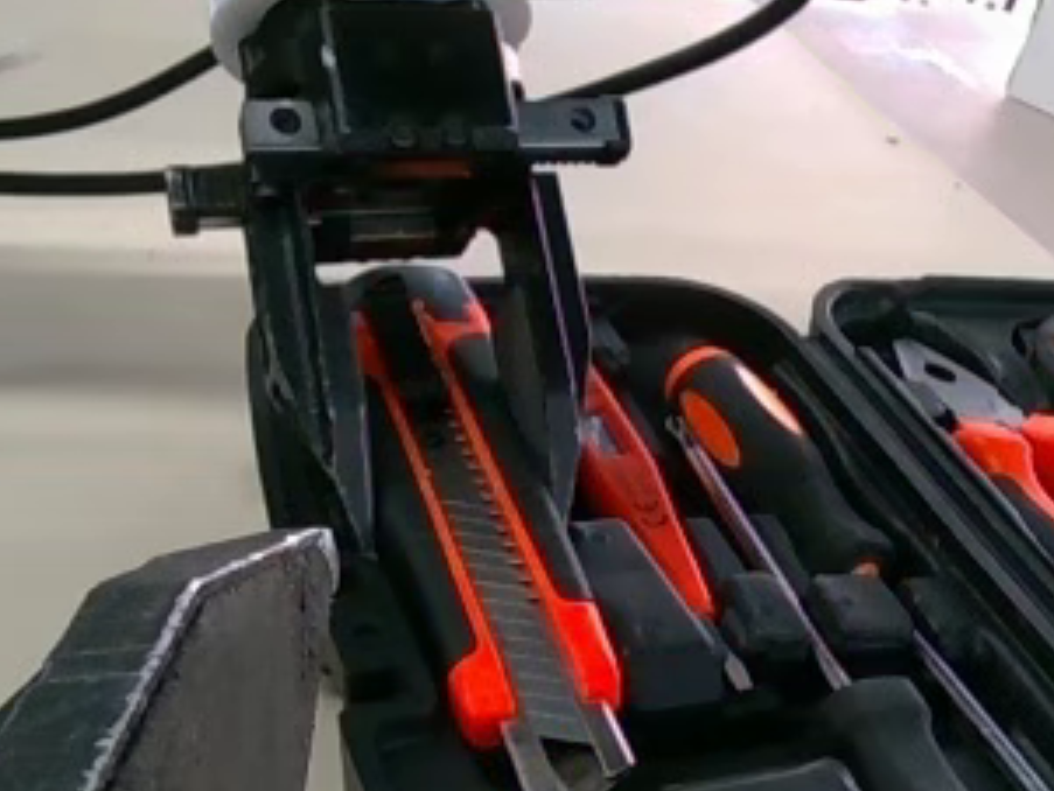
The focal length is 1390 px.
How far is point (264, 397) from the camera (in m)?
0.268
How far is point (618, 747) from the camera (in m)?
0.218
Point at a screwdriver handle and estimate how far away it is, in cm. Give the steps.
Position in the image: (737, 418)
Edges: (739, 493), (806, 442)
Size in pixels = √((806 − 739)² + (493 − 442)²) = 84 px
Real size ≈ 1.9 cm
Depth = focal length × real size / size in pixels = 1390 × 1.9 / 84 = 31.4 cm
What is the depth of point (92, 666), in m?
0.070
